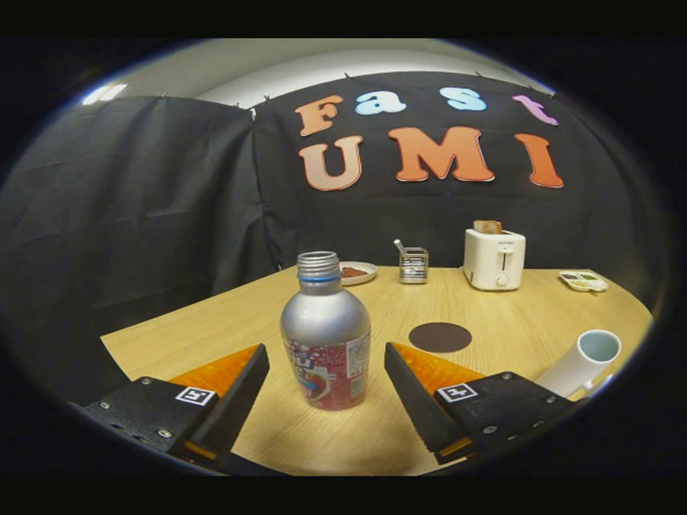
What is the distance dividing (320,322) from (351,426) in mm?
125

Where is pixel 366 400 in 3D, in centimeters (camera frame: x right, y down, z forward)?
(2.9, 16.7, 19.6)

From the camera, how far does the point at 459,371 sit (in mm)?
96

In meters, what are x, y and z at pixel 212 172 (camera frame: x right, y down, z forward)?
(-0.645, -0.506, 0.983)

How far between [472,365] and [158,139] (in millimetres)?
1414

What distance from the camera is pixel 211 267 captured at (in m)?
1.023

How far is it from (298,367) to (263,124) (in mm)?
1391

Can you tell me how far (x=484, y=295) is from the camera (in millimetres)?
465

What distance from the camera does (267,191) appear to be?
1142mm

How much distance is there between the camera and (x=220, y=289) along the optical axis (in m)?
1.049

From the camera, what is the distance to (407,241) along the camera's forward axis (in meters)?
0.897

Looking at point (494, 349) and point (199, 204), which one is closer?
point (494, 349)

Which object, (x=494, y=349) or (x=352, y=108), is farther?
(x=352, y=108)

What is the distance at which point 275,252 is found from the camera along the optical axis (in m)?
1.177

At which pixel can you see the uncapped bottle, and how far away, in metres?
[326, 336], 0.155 metres

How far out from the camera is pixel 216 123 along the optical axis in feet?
3.104

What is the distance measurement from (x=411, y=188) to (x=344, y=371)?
83.5cm

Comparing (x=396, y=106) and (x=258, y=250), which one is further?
(x=258, y=250)
